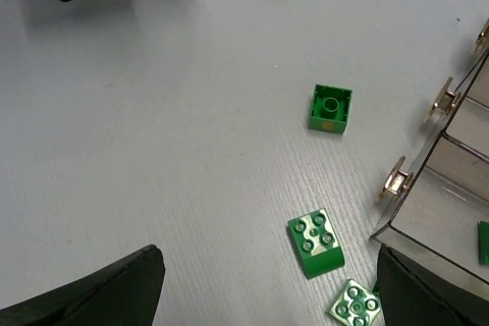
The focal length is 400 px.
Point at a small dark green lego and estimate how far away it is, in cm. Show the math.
Pixel: (330, 103)
Opposite edges: (326, 130), (333, 87)
Size in pixels = √((333 - 326)² + (130 - 87)²) = 44 px
Physical size ≈ 3.7 cm
Distance = focal length × physical size / size in pixels = 400 × 3.7 / 44 = 33.6 cm
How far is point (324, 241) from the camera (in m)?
0.306
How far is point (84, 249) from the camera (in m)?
0.327
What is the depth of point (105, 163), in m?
0.344
